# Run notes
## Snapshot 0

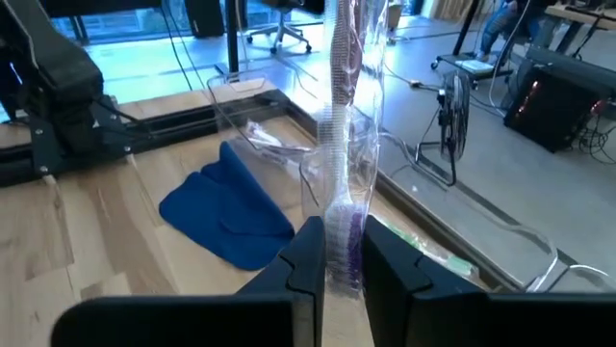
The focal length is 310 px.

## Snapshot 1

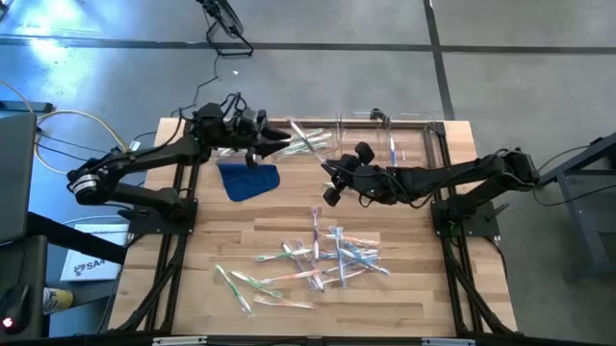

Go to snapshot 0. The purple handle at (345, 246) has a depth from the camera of 9.7 cm.
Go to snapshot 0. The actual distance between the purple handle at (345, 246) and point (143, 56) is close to 354.8 cm.
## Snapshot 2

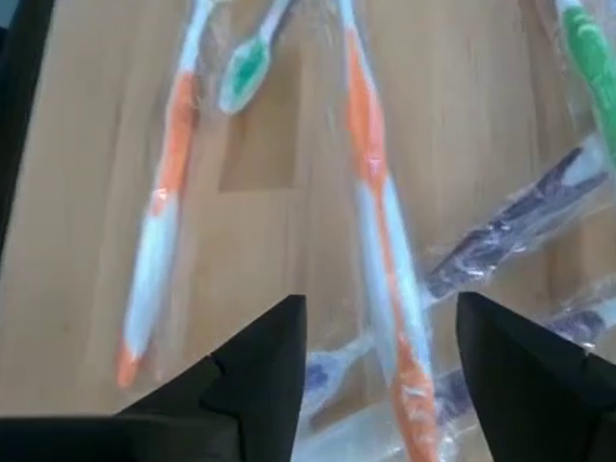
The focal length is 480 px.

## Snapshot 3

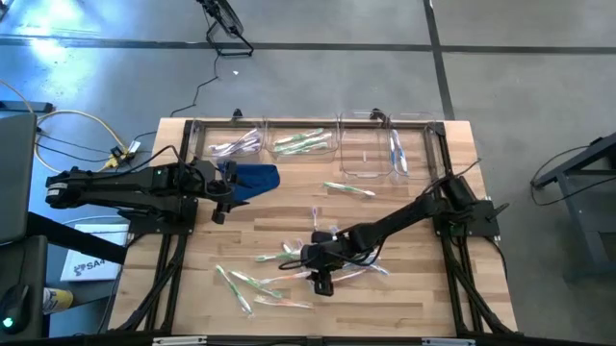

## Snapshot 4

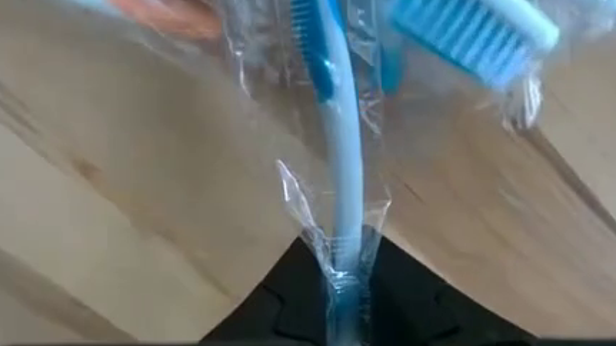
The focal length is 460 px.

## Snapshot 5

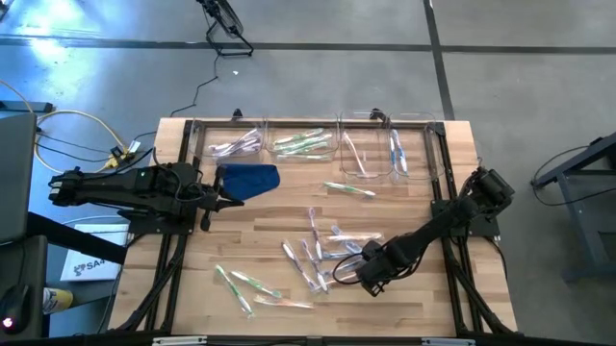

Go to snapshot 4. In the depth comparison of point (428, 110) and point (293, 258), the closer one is point (293, 258).
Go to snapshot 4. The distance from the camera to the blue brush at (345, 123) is 9.4 cm.
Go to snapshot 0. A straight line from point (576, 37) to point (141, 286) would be 344.0 cm long.
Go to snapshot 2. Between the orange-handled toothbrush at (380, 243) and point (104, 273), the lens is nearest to the orange-handled toothbrush at (380, 243).
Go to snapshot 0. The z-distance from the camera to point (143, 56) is 300.9 cm.
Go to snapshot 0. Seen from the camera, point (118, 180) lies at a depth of 46.4 cm.
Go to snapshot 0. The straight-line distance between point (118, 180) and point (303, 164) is 28.2 cm.
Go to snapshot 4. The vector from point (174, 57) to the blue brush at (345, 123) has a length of 4.1 cm.
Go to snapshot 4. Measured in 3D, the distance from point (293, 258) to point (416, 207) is 4.8 cm.
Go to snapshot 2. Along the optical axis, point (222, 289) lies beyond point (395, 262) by 4.0 cm.
